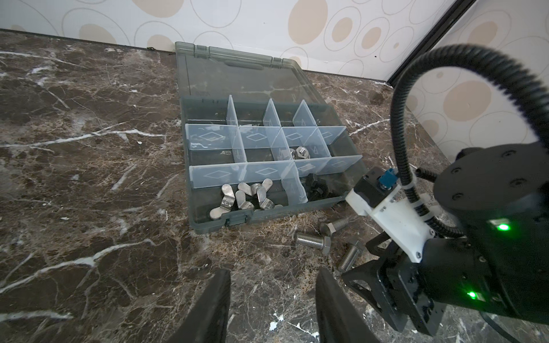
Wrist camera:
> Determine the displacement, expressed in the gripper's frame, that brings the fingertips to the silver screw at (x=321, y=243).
Right by 7.2 centimeters, down by 12.9 centimeters, forward by 14.4 centimeters
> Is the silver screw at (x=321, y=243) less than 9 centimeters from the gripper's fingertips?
Nope
